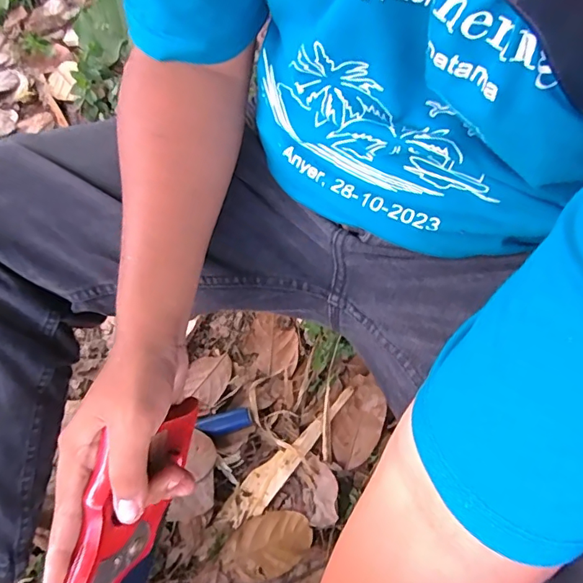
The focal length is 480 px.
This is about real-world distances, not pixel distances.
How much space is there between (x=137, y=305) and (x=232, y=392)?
31.1 centimetres

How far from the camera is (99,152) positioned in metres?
0.430

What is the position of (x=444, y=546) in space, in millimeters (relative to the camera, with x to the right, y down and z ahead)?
(66, 110, 206)

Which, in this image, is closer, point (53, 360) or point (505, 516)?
point (505, 516)

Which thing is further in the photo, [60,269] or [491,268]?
[60,269]

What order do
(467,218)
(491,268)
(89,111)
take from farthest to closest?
(89,111)
(491,268)
(467,218)

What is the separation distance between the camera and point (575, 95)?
188 millimetres

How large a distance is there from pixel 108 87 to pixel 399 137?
0.828 m

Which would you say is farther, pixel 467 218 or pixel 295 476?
pixel 295 476

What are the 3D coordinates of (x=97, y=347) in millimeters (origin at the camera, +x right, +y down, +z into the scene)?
(-269, 77, 663)

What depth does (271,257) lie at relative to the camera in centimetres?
40.3

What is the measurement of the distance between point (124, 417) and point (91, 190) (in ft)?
0.703

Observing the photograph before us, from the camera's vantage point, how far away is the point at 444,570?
0.672ft

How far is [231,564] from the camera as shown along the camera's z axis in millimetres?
517

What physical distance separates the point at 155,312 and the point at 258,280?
101 millimetres

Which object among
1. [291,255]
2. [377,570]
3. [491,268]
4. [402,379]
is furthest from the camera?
[291,255]

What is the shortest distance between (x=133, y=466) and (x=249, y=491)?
0.294 meters

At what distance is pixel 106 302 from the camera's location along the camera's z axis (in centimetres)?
42.8

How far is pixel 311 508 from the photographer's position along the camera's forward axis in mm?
547

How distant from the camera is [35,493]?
17.20 inches

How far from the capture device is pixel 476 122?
22.5cm

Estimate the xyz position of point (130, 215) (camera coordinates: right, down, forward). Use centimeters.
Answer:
(-11.6, -5.5, 34.3)

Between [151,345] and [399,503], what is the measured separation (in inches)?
7.37
